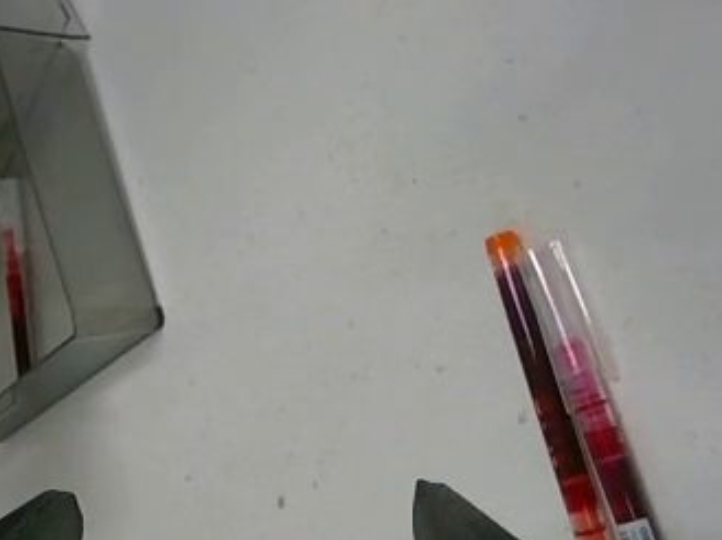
lateral offset of the red pen located at (503,249) from the gripper fingers?
right: 74 mm
Is the gripper going to be short of the red pen located at (503,249) even after moving 200 mm in the direction it points? Write 1 for yes and 0 for no.
0
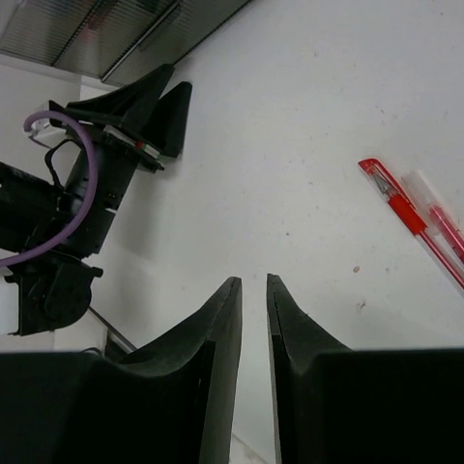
lateral offset of the red pen located at (389,188) from the gripper fingers?
right: 88 mm
Is the gripper going to be short of the red pen located at (389,188) even after moving 50 mm in the direction it points? Write 1 for yes and 0 for no.
1
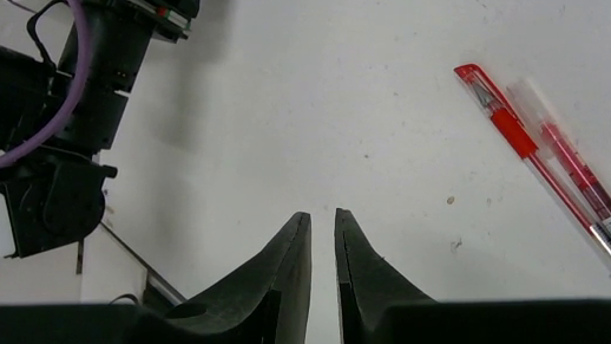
lateral offset of the red pen located at (498,110) from the gripper fingers?
right: 92 mm
Is the gripper going to be short of the red pen located at (498,110) even after moving 210 mm in the direction it points? Write 1 for yes and 0 for no.
0
